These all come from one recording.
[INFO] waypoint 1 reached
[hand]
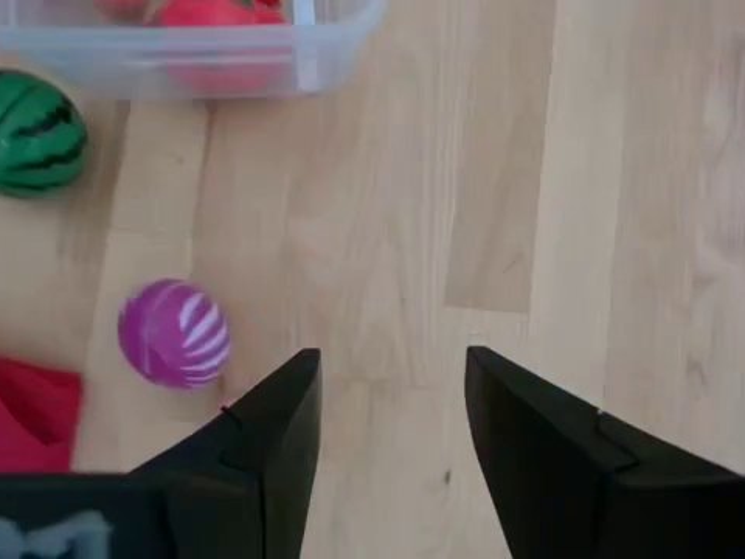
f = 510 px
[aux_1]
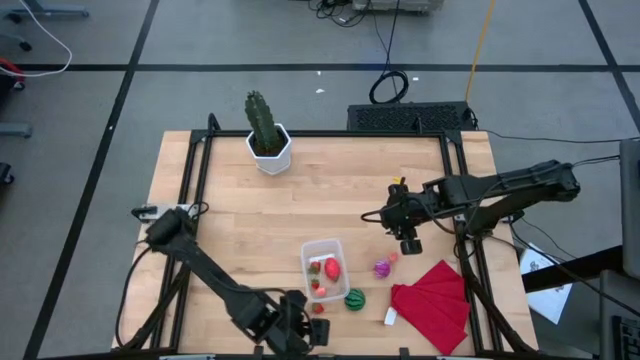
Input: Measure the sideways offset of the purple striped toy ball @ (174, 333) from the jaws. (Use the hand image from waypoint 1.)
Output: 0.086 m to the left
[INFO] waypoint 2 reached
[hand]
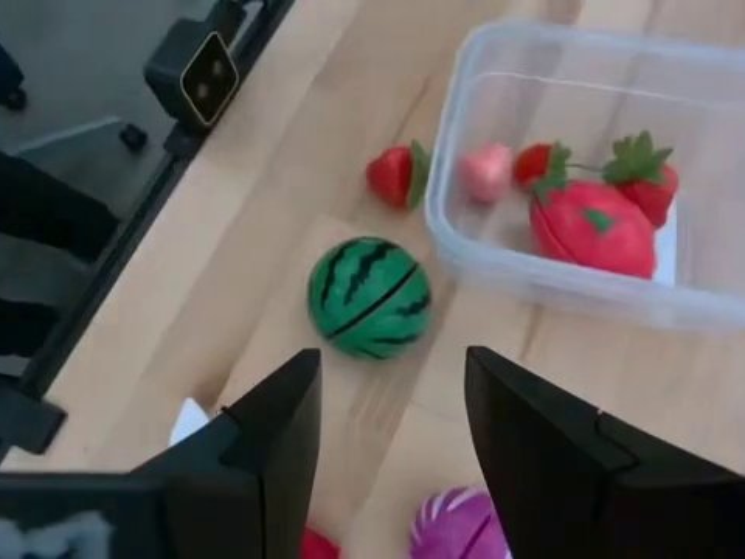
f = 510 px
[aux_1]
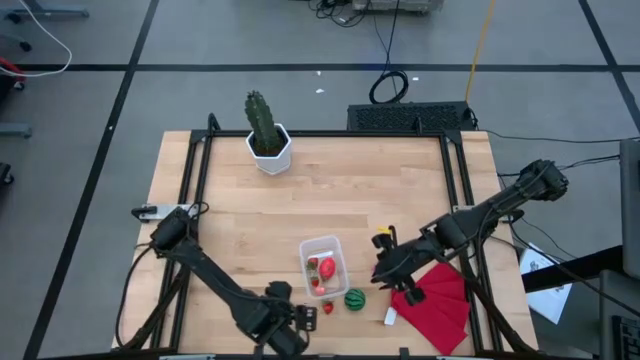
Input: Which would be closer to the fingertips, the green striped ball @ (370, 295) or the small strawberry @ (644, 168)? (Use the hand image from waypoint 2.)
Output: the green striped ball
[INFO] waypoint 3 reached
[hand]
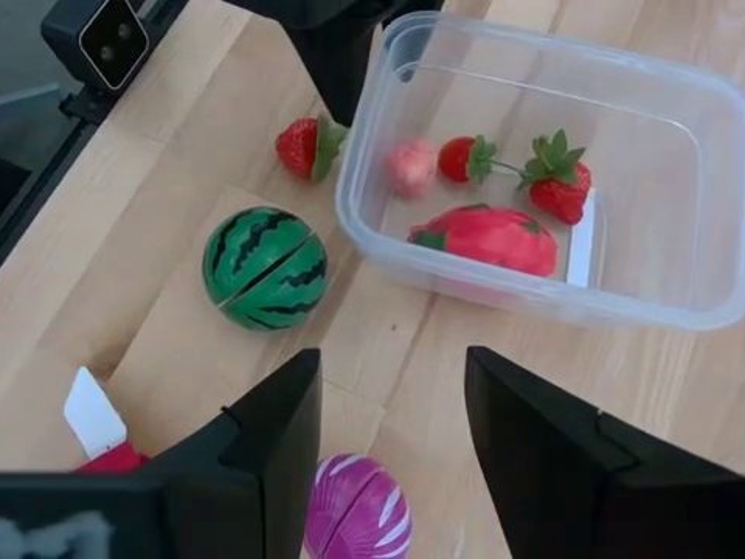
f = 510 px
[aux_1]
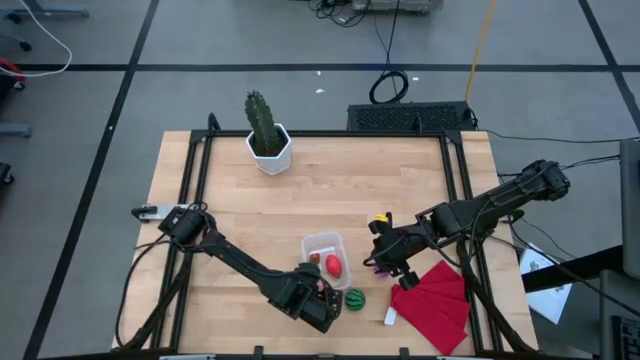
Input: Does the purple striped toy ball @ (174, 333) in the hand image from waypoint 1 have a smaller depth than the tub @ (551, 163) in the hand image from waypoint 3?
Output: yes
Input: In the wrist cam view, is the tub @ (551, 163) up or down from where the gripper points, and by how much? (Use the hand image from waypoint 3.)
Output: 0.020 m up
